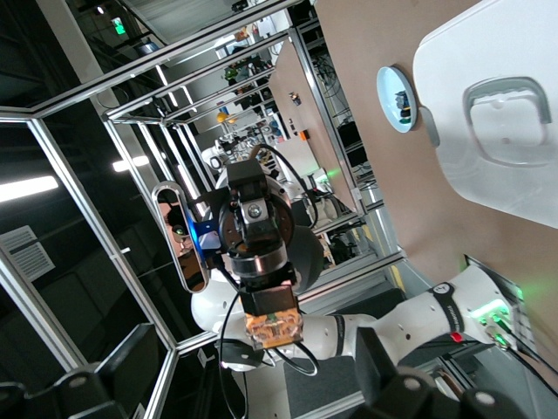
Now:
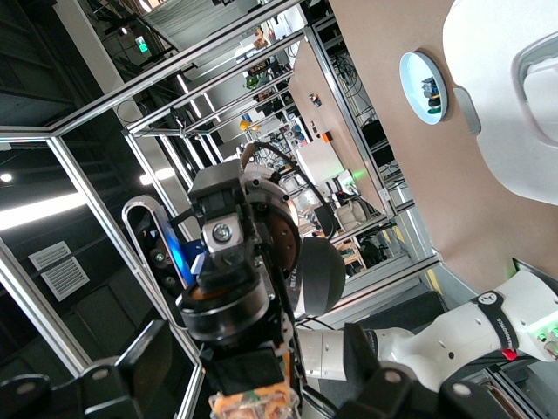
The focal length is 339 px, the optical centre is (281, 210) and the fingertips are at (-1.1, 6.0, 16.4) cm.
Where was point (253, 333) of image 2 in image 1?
[277, 275]
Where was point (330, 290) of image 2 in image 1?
[310, 271]
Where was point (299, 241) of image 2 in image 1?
[294, 225]
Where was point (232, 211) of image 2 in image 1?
[260, 197]
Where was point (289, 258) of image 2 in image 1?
[285, 238]
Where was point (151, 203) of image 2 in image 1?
[175, 187]
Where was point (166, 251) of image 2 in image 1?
[185, 227]
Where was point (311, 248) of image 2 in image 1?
[298, 234]
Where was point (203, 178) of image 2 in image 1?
[237, 171]
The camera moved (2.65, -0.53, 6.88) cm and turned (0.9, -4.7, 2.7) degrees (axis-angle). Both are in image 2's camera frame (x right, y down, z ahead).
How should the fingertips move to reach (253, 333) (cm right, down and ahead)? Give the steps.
Same point in image 1: (277, 275)
Lens distortion: small
With the camera's turn undone = (277, 275) rotated by (-0.9, 4.7, -2.7) degrees = (308, 280)
Shift in x = 308 − 253 = 55 px
Pixels from centre = 308 − 281 = 27 px
Depth = (focal length × move right − pixels from centre × move ahead) ÷ shift = (339 × 2.65 − 27 × 6.88) ÷ 55 = (898.35 − 185.76) ÷ 55 = 712.59 ÷ 55 = 13.0 cm
Right of the camera = (x − centre x) × depth ÷ focal length = (253 − 281) × 13.0 ÷ 339 = -1.1 cm
Down from the camera = (y − centre y) × depth ÷ focal length = (333 − 210) × 13.0 ÷ 339 = 4.7 cm
From the fingertips = (right, down, depth) − fingertips = (-1.1, 4.7, 13.0) − (-1.1, 6.0, 16.4) = (0.0, -1.3, -3.4) cm
If I closed now, would that point be between the fingertips? maybe
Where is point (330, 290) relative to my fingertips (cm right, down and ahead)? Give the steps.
Same point in image 1: (310, 271)
Lens distortion: small
With the camera's turn undone = (310, 271) rotated by (-0.9, 4.7, -2.7) degrees = (341, 275)
Shift in y = 275 − 290 = -15 px
Pixels from centre = 275 − 210 = 65 px
Depth = (focal length × move down − pixels from centre × move ahead) ÷ shift = (339 × (-0.53) − 65 × 6.88) ÷ (-15) = (-179.67 − 447.2) ÷ (-15) = -626.87 ÷ (-15) = 41.8 cm
Right of the camera = (x − centre x) × depth ÷ focal length = (330 − 281) × 41.8 ÷ 339 = 6.0 cm
Down from the camera = (y − centre y) × depth ÷ focal length = (290 − 210) × 41.8 ÷ 339 = 9.9 cm
From the fingertips = (right, down, depth) − fingertips = (6.0, 9.9, 41.8) − (-1.1, 6.0, 16.4) = (7.1, 3.9, 25.4) cm
If I closed now, would that point be between the fingertips? no
